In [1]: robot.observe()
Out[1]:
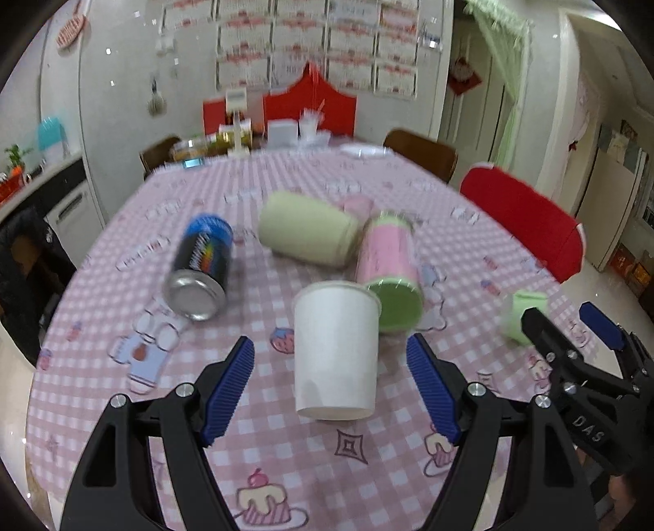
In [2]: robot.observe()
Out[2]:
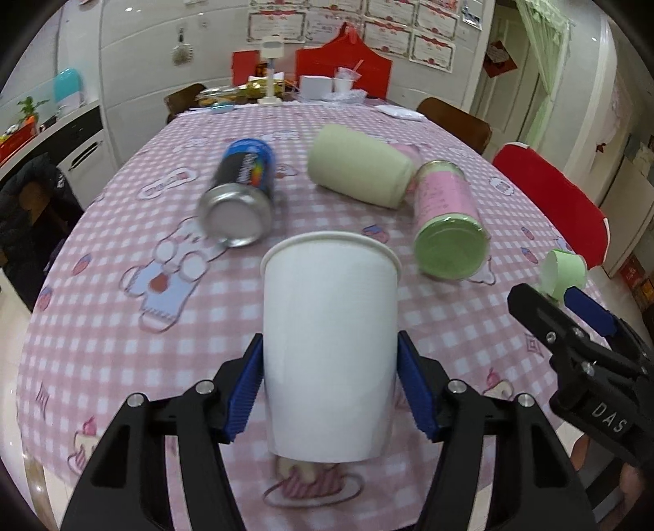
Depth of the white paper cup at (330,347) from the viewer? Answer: about 9.0 cm
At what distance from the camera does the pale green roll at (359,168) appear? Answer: about 24.3 cm
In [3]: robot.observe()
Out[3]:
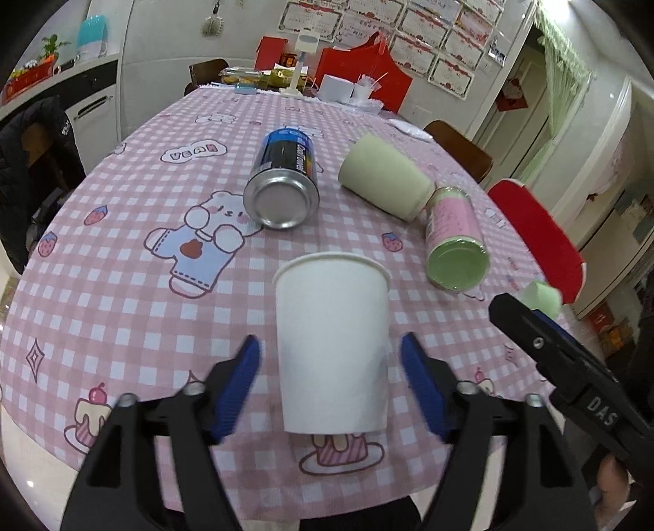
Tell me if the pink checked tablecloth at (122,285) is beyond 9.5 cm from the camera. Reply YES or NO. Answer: YES
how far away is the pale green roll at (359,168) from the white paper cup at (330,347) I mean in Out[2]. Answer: about 20.6 cm
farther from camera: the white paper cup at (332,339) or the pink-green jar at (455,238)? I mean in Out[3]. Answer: the pink-green jar
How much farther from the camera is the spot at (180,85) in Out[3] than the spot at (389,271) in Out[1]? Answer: 63.6 cm
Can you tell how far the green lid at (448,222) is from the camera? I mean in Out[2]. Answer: about 17.6 cm
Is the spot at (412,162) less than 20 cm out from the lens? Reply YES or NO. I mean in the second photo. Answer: NO
